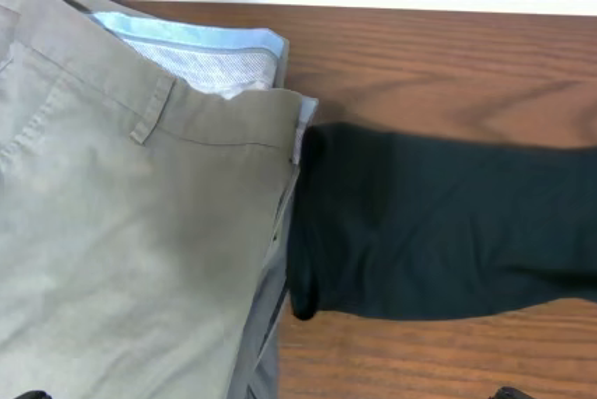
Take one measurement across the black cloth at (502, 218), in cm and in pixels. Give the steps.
True size ≈ 13.1 cm
Endpoints: (501, 312), (504, 146)
Size in the image = √((504 − 501)² + (312 − 146)²) = 166 px
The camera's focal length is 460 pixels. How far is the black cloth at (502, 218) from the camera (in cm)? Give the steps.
Distance = focal length × true size ÷ size in the image = 460 × 13.1 ÷ 166 = 36.3 cm
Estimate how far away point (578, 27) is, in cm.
38.6
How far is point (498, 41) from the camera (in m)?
0.381
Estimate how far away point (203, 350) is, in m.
0.258
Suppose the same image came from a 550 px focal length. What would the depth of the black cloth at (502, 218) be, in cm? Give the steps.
Distance = focal length × true size ÷ size in the image = 550 × 13.1 ÷ 166 = 43.4 cm
